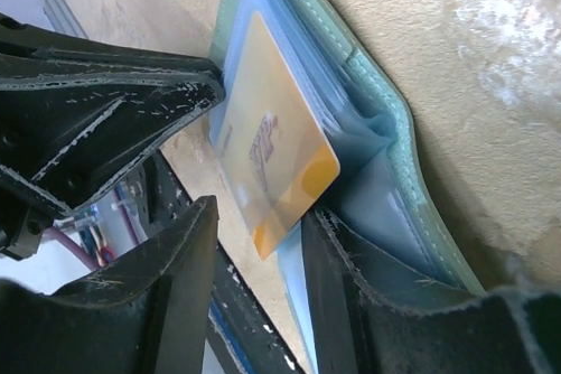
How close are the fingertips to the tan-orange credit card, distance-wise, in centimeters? 2.1 cm
